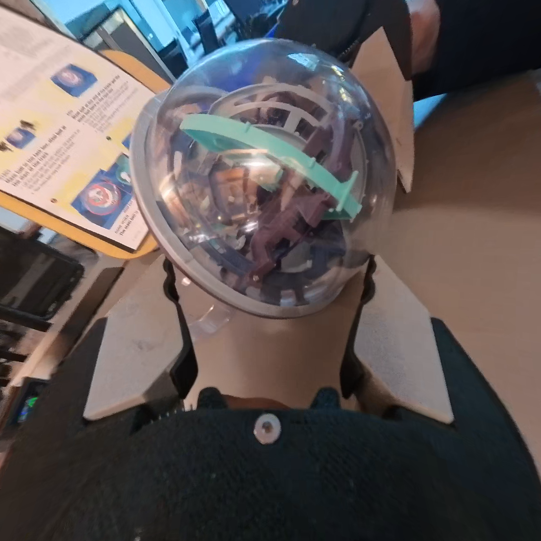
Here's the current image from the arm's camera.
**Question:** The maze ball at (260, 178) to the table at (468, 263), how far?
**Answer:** 15.8 centimeters

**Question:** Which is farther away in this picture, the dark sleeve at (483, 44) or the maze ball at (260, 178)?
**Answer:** the dark sleeve

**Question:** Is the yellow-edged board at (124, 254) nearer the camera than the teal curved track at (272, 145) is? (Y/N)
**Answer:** N

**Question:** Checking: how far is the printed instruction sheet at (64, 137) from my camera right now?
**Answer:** 32.7 centimeters

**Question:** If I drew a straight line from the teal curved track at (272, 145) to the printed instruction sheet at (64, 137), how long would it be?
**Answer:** 40.5 centimeters

